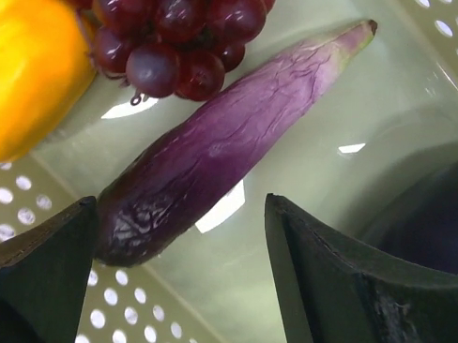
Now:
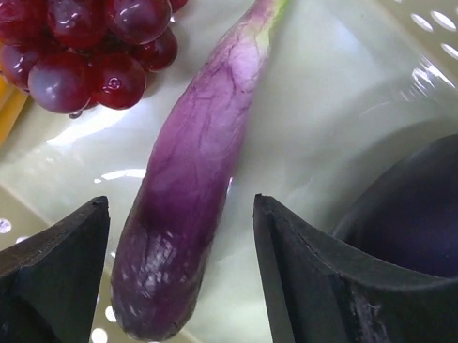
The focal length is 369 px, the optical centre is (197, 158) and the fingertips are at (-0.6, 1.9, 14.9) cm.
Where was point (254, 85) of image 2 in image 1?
[318, 99]
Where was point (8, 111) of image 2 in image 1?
[76, 95]
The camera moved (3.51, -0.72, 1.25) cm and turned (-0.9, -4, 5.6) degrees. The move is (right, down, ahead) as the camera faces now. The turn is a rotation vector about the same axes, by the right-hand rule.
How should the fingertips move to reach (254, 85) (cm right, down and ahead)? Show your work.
In image 1: (318, 99)
Lens distortion: small
Corrected for the turn = (318, 99) rotated by (0.9, 4, -5.6) degrees = (341, 78)
Disparity in x = 341 − 254 = 87 px
Pixels from centre = 341 − 197 = 144 px
Depth = (focal length × move right − pixels from centre × move ahead) / disparity = (369 × 3.51 − 144 × 1.25) / 87 = (1295.19 − 180) / 87 = 1115.19 / 87 = 12.8 cm
Right of the camera = (x − centre x) × depth / focal length = (254 − 197) × 12.8 / 369 = 2.0 cm
Down from the camera = (y − centre y) × depth / focal length = (85 − 158) × 12.8 / 369 = -2.5 cm
Offset = (right, down, depth) − fingertips = (2.0, -2.5, 12.8) − (-0.6, 1.9, 14.9) = (2.6, -4.4, -2.1) cm
Is that point where the fingertips would close? no
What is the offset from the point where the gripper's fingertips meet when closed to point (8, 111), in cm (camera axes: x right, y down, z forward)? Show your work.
In image 1: (76, 95)
Lens distortion: small
Corrected for the turn = (76, 95) rotated by (0.9, 4, -5.6) degrees = (98, 101)
Disparity in x = 98 − 8 = 90 px
Pixels from centre = 98 − 197 = -99 px
Depth = (focal length × move right − pixels from centre × move ahead) / disparity = (369 × 3.51 − (-99) × 1.25) / 90 = (1295.19 − (-123.75)) / 90 = 1418.94 / 90 = 15.8 cm
Right of the camera = (x − centre x) × depth / focal length = (8 − 197) × 15.8 / 369 = -8.1 cm
Down from the camera = (y − centre y) × depth / focal length = (111 − 158) × 15.8 / 369 = -2.0 cm
Offset = (right, down, depth) − fingertips = (-8.1, -2.0, 15.8) − (-0.6, 1.9, 14.9) = (-7.5, -3.9, 0.9) cm
Is that point where the fingertips would close? no
